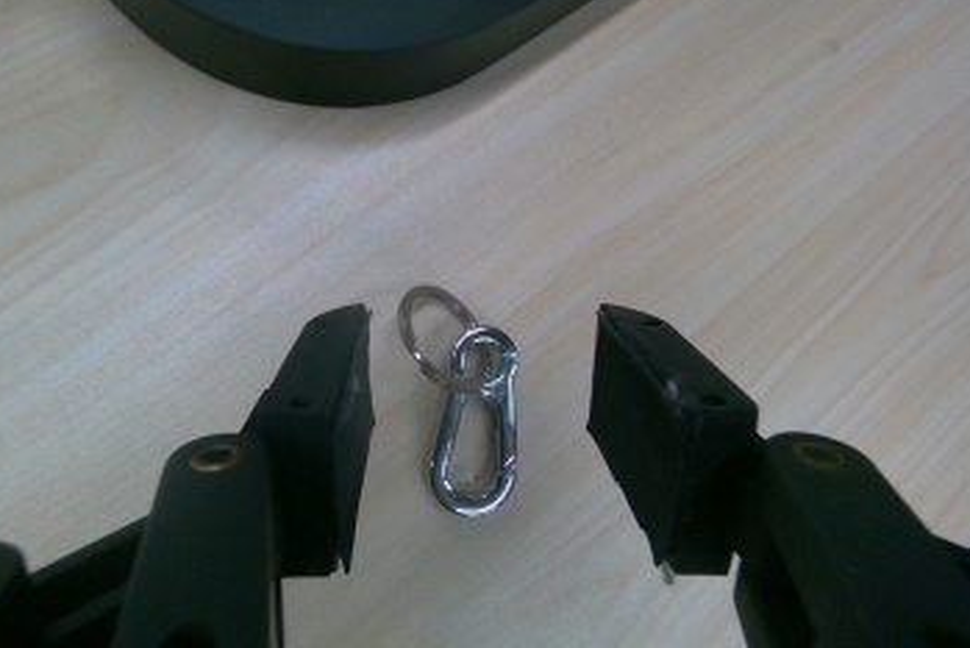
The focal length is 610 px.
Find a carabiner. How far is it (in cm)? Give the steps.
Pixel: (485, 337)
Endpoints: (472, 516), (477, 327)
Apparent span = sqrt((477 - 472)^2 + (516 - 327)^2) = 189 px
Physical span: about 4.9 cm
Depth = focal length * physical span / apparent span = 610 * 4.9 / 189 = 15.8 cm
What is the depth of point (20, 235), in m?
0.145
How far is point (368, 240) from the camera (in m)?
0.162
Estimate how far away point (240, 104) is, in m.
0.159
